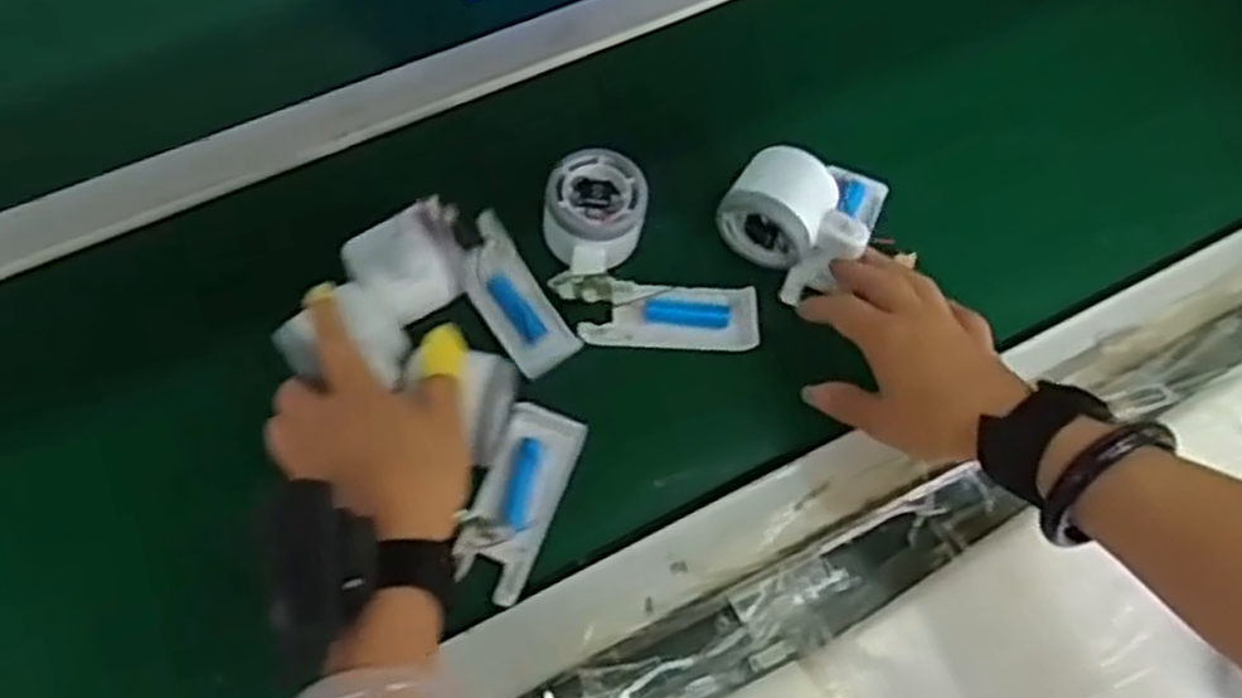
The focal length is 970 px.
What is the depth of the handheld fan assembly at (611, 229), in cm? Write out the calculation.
Edge pixels: (563, 158), (746, 352)
Real size ≈ 15.6 cm
Size in pixels = sqrt((746 - 563)^2 + (352 - 158)^2) = 267 px
Depth = focal length * real size / size in pixels = 970 * 15.6 / 267 = 56.7 cm
